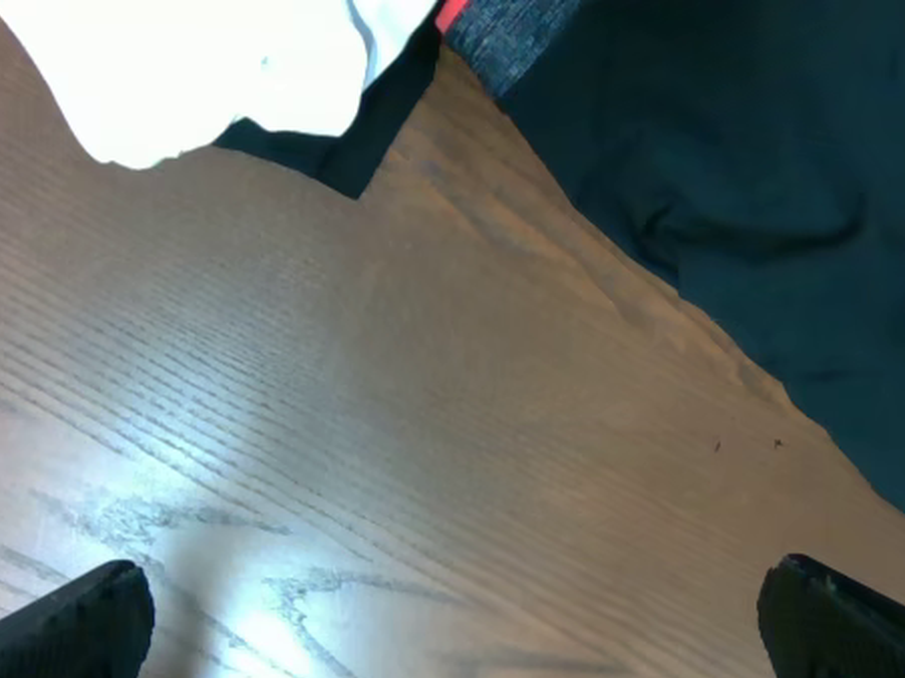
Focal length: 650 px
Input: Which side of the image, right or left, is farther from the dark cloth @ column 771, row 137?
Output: Left
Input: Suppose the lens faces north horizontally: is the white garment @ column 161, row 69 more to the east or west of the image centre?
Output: West
